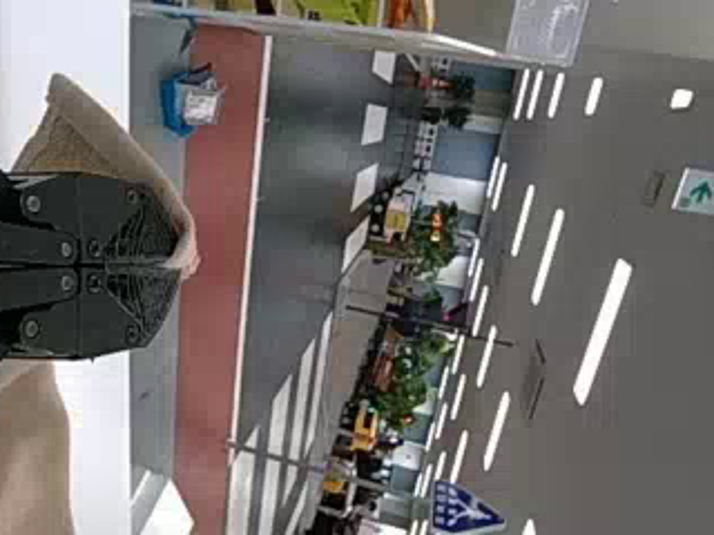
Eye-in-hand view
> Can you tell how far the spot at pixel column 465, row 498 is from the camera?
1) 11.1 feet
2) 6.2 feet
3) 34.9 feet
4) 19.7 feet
1)
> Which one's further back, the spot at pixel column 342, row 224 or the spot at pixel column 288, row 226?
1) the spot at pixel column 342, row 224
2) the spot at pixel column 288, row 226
1)
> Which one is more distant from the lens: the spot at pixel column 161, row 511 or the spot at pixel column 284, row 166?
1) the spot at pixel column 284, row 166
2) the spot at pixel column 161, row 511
1)
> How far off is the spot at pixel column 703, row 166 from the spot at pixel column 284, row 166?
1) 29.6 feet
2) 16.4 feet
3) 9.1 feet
3)
